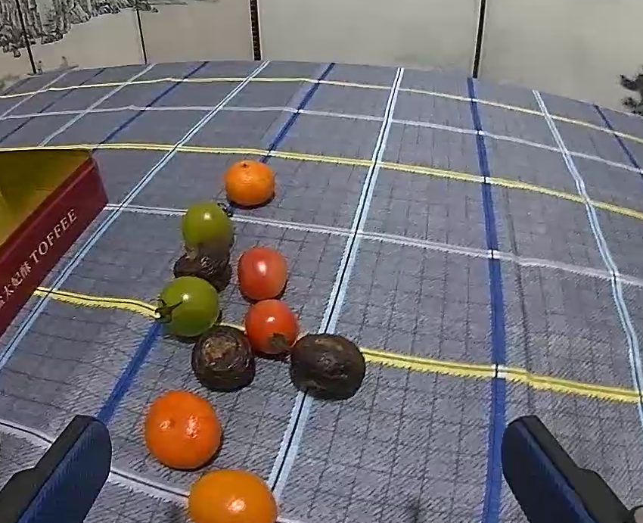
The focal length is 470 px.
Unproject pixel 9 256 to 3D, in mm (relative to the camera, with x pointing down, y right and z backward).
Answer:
(-6, -217, -272)

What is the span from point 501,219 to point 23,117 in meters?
0.675

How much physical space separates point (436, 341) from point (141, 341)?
0.590 feet

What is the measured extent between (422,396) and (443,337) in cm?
4.5

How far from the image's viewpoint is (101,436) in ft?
0.315

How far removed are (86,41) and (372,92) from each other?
3.826 feet

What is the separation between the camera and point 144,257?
1.074 ft

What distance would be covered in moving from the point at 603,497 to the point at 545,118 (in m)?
0.576

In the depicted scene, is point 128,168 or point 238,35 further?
point 238,35

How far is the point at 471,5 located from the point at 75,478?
1.007m

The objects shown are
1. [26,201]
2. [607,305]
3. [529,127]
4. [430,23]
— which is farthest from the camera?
[430,23]

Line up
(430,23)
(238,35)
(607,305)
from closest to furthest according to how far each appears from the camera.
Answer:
(607,305), (430,23), (238,35)

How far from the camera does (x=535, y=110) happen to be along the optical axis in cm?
55.5

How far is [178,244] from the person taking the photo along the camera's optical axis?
0.336m

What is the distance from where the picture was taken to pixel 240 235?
34.6 centimetres

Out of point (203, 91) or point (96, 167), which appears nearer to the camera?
point (96, 167)

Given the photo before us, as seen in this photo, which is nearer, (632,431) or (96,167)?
(632,431)

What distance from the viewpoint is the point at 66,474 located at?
0.077 metres

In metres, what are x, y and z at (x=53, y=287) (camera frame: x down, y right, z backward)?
(0.017, -0.200, -0.306)

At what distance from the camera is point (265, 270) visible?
0.281m

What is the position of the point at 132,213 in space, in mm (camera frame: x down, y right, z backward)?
(-42, -161, -373)

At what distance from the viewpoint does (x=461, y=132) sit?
0.485 meters

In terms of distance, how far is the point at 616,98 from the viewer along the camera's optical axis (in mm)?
783
